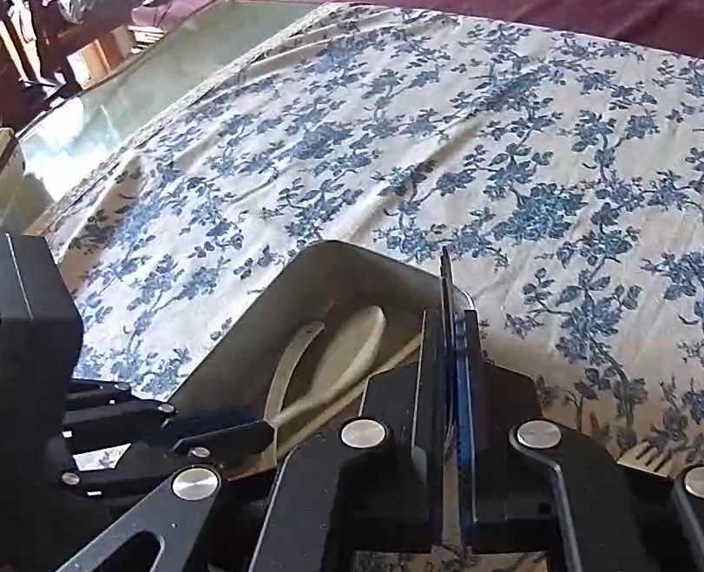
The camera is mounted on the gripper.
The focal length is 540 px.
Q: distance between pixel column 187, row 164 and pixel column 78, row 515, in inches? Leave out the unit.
16.8
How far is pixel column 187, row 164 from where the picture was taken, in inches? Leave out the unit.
20.9
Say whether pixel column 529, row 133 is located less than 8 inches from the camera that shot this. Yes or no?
no
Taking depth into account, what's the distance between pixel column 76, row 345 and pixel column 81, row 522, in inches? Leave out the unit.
2.8
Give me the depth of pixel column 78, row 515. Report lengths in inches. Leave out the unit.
6.4
